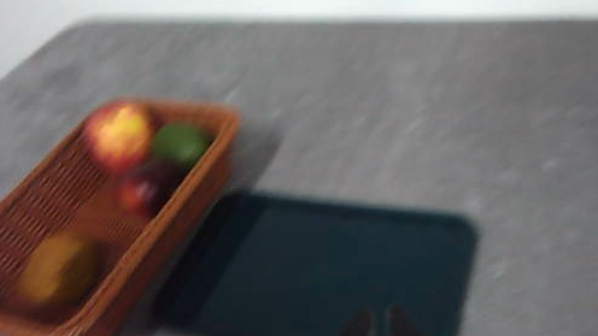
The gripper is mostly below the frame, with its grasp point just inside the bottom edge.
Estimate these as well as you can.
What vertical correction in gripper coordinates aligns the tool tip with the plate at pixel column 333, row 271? Move the gripper 16.5 cm down.
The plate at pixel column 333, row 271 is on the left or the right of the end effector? Confirmed: left.
